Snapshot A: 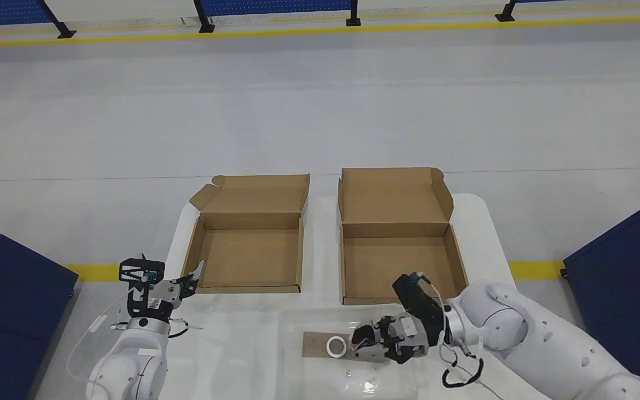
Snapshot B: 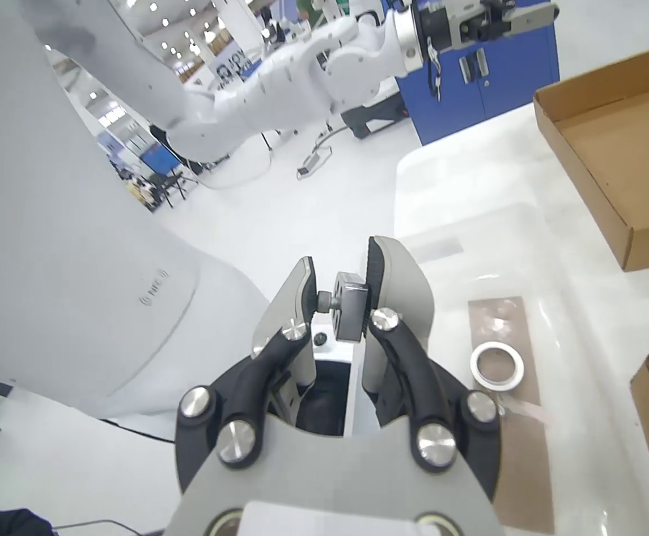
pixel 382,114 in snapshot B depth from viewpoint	214.9 cm
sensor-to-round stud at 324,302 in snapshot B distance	12.1 cm
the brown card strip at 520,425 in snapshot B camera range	24.4 cm
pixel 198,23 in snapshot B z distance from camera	436.5 cm
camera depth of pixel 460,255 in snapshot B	33.9 cm
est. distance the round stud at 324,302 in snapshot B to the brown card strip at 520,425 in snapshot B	25.6 cm
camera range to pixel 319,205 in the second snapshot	206.2 cm
